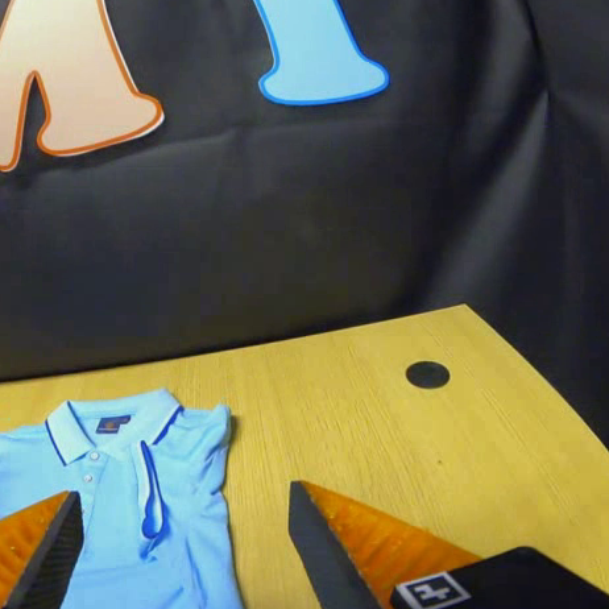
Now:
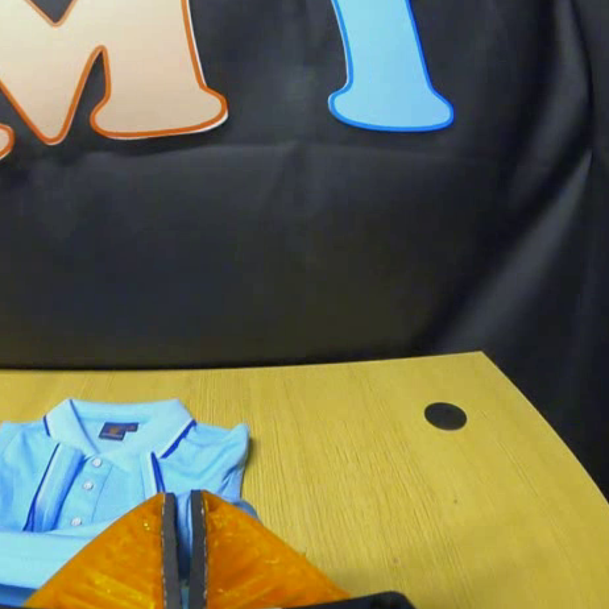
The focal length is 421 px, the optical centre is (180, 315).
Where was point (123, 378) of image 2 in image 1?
[116, 375]
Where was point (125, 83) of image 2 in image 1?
[63, 102]
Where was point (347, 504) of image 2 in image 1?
[330, 471]
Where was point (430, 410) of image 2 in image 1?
[411, 370]
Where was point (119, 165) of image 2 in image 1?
[73, 179]
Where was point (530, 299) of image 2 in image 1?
[509, 248]
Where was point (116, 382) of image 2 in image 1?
[110, 380]
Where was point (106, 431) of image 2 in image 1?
[102, 426]
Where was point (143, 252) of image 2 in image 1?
[110, 256]
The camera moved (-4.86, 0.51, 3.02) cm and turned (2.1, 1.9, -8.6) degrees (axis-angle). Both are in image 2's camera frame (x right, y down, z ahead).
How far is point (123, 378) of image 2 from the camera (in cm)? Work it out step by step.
Same point in image 1: (116, 375)
Lens distortion: too large to triangulate
Depth by eye ~ 55.8 cm
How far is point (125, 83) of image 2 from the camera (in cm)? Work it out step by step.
Same point in image 1: (63, 102)
Lens distortion: too large to triangulate
Depth by eye ~ 39.3 cm
